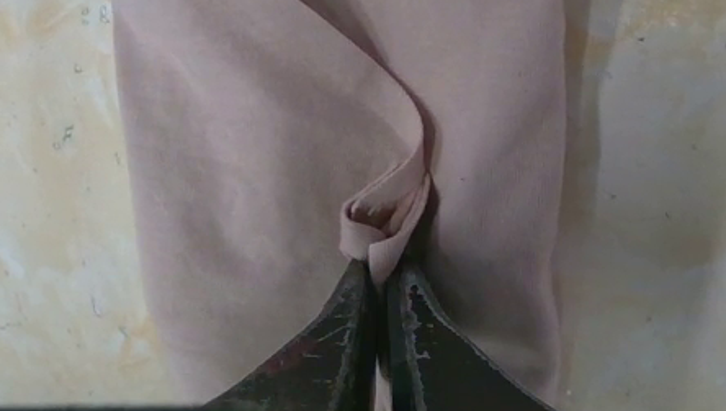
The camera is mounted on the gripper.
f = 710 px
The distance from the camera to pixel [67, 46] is 190 millimeters.
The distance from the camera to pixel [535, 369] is 141 millimeters.
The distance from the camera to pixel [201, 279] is 175 millimeters.
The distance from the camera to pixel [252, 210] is 162 millimeters.
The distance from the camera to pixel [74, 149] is 201 millimeters.
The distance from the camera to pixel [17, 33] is 199 millimeters.
